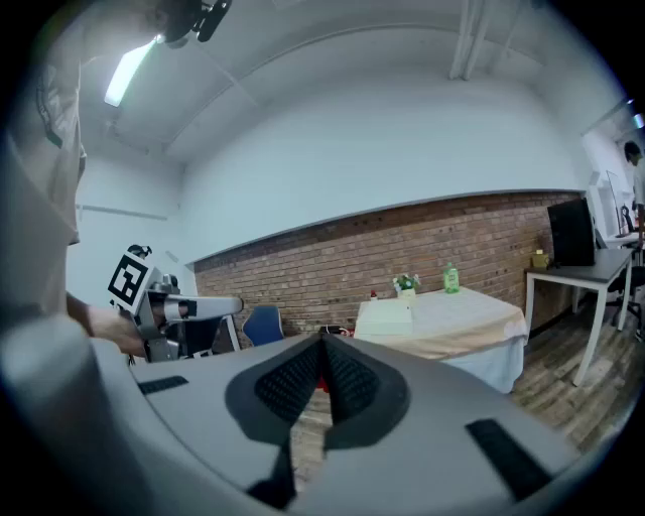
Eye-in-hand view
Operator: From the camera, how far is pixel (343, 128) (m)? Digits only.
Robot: 1.060
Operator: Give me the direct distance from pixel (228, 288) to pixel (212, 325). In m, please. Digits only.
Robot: 1.735
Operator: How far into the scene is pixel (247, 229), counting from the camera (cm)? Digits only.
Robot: 132.6
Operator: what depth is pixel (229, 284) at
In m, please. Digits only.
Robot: 1.586
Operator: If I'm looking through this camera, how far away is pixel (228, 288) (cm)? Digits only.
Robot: 159.3
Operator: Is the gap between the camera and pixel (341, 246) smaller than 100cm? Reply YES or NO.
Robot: NO
